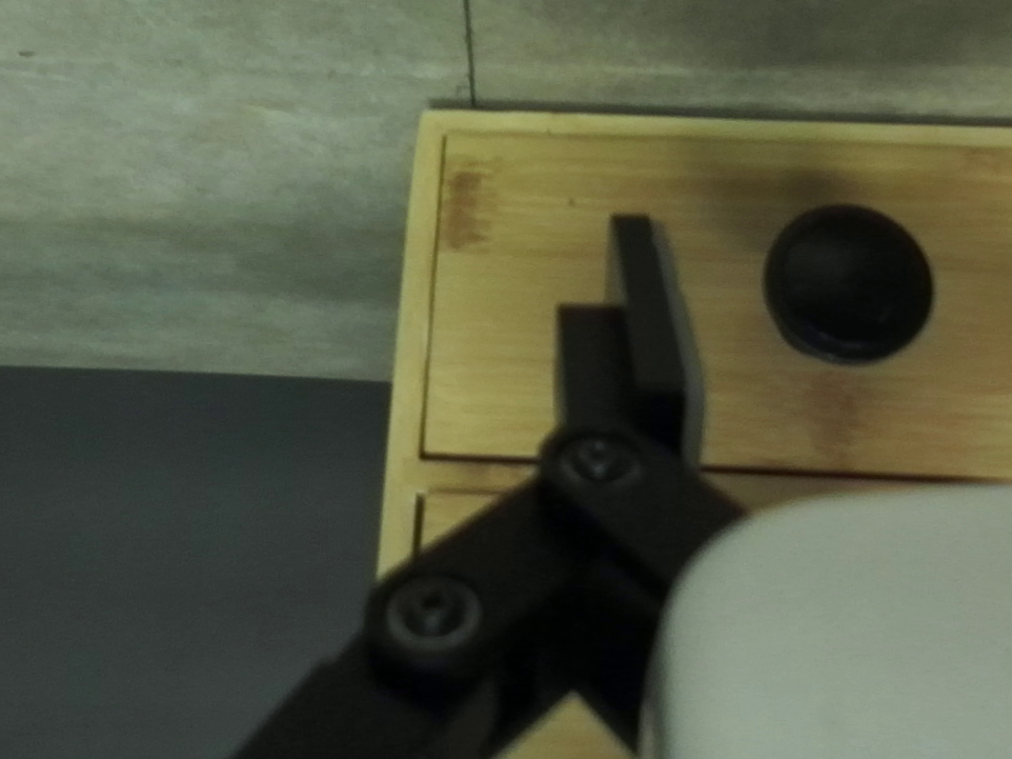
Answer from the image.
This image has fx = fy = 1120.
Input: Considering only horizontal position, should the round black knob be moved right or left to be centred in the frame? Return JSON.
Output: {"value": "left"}
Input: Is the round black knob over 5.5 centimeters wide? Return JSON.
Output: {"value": false}
